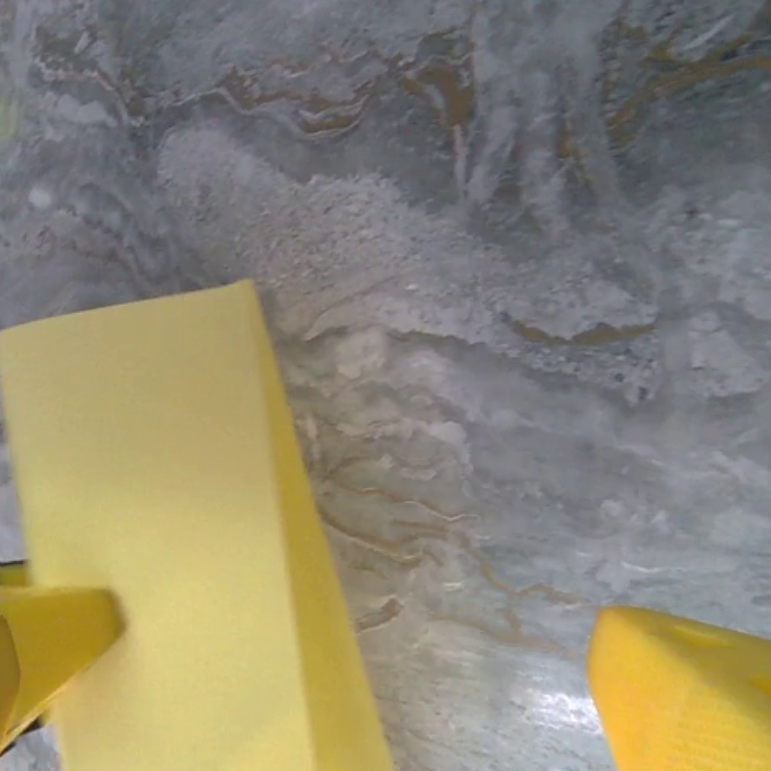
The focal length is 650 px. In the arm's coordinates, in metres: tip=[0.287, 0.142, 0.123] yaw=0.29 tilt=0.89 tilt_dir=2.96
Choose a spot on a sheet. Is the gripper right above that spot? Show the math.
Sheet: pixel (179, 546)
Spot straight below the gripper: (613, 508)
Error right in the image ≈ -0.089 m
Error up in the image ≈ -0.013 m
Image right, in the arm's axes = (cos(yaw), sin(yaw)) = (cos(0.29), sin(0.29)) = (0.958, 0.286)
Image up, in the arm's axes = (-sin(yaw), cos(yaw)) = (-0.286, 0.958)
Move = error right × image right + error up × image up = -0.089 × (0.958, 0.286) + (-0.013) × (-0.286, 0.958) = (-0.082, -0.038) m
New position = tip + move = (0.287, 0.142) + (-0.082, -0.038) = (0.205, 0.104) m
Length of the move = √((-0.082)² + (-0.038)²) = 0.090 m
Lined up (within 0.02 m)? 0.090 ≥ 0.02, so no
